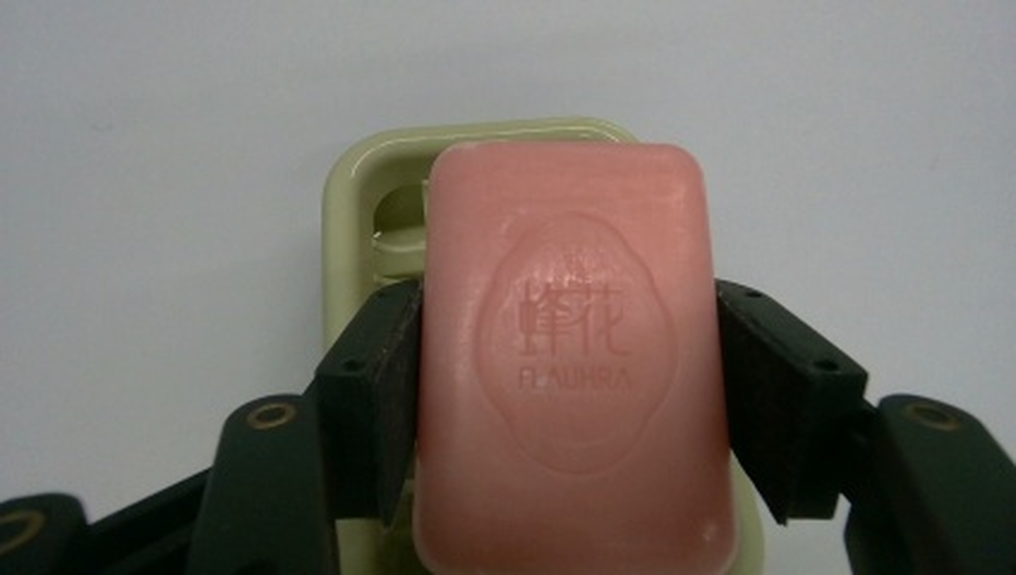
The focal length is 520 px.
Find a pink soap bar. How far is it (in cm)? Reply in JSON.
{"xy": [573, 465], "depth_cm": 7.5}
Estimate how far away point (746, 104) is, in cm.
18.5
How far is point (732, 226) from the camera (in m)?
0.17
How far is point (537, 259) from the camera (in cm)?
8.1
